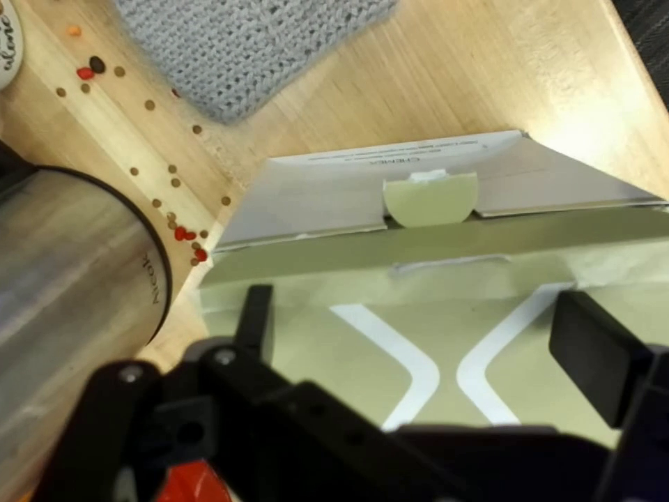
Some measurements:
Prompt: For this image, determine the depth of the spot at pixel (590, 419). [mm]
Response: around 187 millimeters

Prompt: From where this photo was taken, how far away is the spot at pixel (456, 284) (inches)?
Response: around 6.1 inches

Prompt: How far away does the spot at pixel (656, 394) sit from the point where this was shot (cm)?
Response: around 10.0 centimeters

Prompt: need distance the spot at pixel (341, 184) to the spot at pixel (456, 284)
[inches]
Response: around 3.8 inches

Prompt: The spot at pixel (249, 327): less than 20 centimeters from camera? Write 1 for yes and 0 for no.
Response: 1

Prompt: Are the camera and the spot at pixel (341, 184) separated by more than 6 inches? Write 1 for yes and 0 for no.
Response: 1

